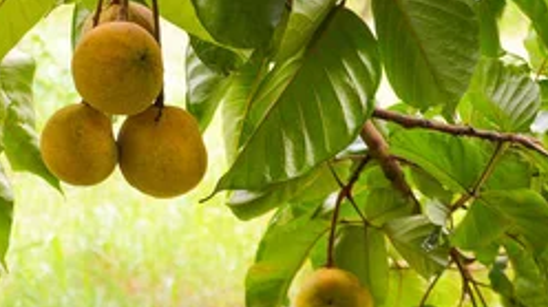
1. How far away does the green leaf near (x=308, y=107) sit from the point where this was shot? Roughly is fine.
1.00 m
